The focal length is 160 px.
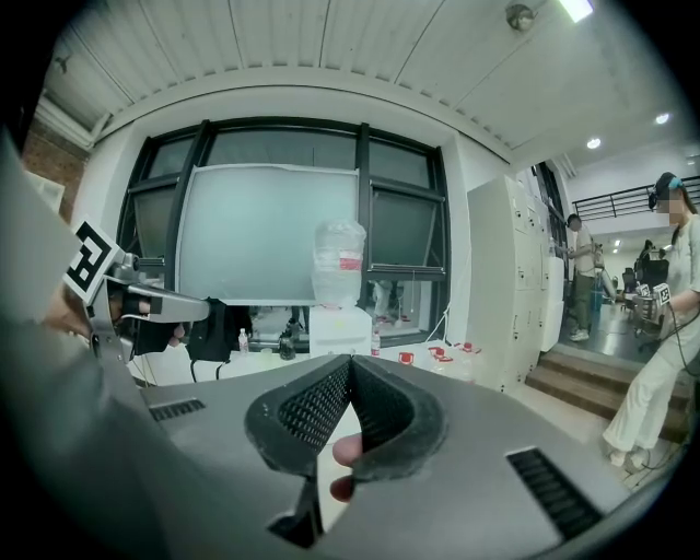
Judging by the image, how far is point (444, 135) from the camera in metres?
1.398

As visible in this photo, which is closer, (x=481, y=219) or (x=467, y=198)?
(x=481, y=219)

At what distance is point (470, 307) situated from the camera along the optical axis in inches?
50.16

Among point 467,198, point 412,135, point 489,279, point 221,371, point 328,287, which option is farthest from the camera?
point 412,135

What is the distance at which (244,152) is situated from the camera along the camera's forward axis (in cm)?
128.3

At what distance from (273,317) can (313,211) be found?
3.372 ft

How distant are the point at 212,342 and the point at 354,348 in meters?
1.081

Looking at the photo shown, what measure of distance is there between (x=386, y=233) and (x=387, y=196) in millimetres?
384

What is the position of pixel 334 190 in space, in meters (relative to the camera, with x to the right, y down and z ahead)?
(-0.145, -0.766, 1.425)

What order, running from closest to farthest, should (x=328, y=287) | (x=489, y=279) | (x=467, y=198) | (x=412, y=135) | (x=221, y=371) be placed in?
1. (x=328, y=287)
2. (x=221, y=371)
3. (x=489, y=279)
4. (x=467, y=198)
5. (x=412, y=135)

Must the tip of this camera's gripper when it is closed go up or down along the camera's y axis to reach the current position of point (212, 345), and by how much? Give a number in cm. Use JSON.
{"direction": "down", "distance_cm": 48.1}

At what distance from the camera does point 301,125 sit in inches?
52.41

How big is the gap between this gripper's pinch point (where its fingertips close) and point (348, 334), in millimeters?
704

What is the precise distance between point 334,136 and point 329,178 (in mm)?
581

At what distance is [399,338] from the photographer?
1579 mm

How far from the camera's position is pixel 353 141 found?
1502 millimetres

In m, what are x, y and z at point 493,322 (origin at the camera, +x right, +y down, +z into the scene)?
(1.132, 0.380, 1.030)

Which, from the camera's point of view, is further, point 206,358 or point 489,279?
point 489,279

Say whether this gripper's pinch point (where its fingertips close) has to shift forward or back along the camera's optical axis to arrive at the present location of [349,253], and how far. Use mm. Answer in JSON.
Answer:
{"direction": "forward", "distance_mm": 701}

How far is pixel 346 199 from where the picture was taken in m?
1.451

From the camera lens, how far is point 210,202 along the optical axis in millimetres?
1191

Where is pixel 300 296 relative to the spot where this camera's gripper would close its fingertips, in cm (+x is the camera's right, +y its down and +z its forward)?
(-41.7, 14.5, 126.6)

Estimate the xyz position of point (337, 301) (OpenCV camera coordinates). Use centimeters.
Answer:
(-6.1, 13.5, 80.0)

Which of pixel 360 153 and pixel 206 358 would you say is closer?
pixel 206 358

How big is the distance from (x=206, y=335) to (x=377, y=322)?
4.997 ft

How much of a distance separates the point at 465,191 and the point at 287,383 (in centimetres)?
190.5

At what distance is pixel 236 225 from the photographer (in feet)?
4.095
